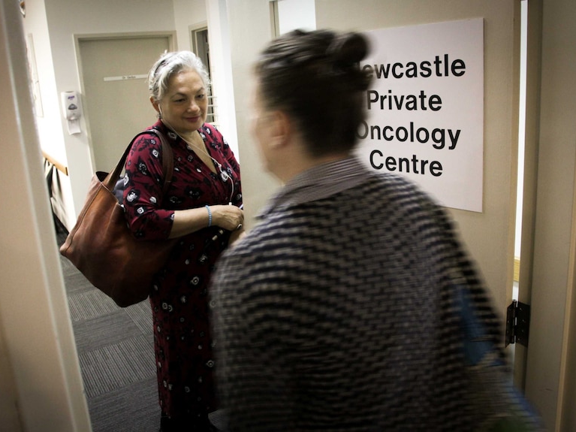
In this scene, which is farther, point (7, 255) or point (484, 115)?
point (484, 115)

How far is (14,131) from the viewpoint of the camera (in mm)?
350

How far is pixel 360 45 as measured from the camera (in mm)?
801

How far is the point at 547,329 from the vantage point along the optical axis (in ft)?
4.79

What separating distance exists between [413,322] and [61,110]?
4685 mm

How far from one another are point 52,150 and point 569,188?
537cm

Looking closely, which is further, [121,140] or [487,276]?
[121,140]

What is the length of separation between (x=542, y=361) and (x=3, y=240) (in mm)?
1514

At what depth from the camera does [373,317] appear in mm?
752

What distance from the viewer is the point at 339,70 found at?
2.60 feet

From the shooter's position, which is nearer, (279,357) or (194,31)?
(279,357)

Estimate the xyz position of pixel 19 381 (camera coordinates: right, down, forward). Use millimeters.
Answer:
(-203, 125, 389)

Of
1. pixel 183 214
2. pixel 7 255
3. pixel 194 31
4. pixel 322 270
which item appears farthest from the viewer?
pixel 194 31

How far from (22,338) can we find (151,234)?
138 cm

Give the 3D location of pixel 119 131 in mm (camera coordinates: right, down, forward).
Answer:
(-1692, -846, 5188)

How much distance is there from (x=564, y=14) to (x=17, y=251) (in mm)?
1322

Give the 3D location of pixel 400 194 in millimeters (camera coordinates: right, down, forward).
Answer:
(177, -34, 819)

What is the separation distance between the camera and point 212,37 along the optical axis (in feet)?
13.5

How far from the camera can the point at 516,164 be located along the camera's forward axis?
138 cm

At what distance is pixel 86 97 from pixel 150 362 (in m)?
2.96

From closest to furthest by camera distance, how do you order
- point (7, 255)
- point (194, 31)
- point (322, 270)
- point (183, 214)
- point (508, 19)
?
point (7, 255)
point (322, 270)
point (508, 19)
point (183, 214)
point (194, 31)

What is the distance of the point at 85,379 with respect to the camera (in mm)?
2864

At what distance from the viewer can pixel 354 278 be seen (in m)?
0.74
